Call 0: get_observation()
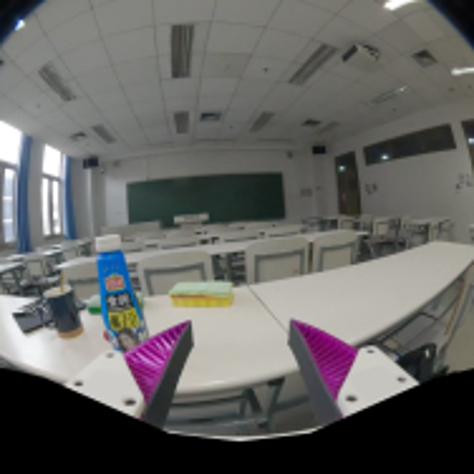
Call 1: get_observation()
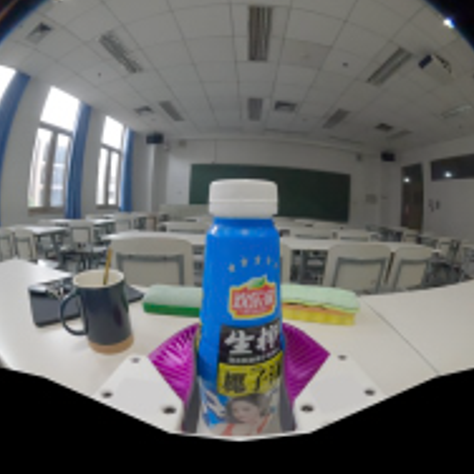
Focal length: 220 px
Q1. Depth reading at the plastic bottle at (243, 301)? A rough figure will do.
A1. The distance between the lens and the plastic bottle at (243, 301) is 0.1 m.

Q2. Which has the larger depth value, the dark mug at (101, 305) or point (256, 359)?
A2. Comparing how far the dark mug at (101, 305) and point (256, 359) are from the camera, the farther is the dark mug at (101, 305).

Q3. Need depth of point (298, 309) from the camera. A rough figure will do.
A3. The camera's distance to point (298, 309) comes out to 0.4 m.

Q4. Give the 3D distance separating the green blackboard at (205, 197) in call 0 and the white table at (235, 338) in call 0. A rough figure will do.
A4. The direct distance between the green blackboard at (205, 197) in call 0 and the white table at (235, 338) in call 0 works out to 5.5 m.

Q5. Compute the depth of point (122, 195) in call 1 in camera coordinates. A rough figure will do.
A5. Looking through the camera, point (122, 195) in call 1 is about 5.1 m away.

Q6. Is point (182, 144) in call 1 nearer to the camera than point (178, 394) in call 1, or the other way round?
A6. The nearer to the camera, of point (178, 394) in call 1 and point (182, 144) in call 1, is point (178, 394) in call 1.

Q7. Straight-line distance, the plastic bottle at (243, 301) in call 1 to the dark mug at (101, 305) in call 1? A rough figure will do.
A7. From the plastic bottle at (243, 301) in call 1 to the dark mug at (101, 305) in call 1 it is 0.2 m.

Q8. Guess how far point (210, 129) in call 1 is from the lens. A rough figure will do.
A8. The distance between the lens and point (210, 129) in call 1 is 5.3 m.

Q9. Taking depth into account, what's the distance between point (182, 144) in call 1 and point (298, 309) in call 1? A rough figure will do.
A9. As the crow flies, point (182, 144) in call 1 to point (298, 309) in call 1 is 6.3 m.

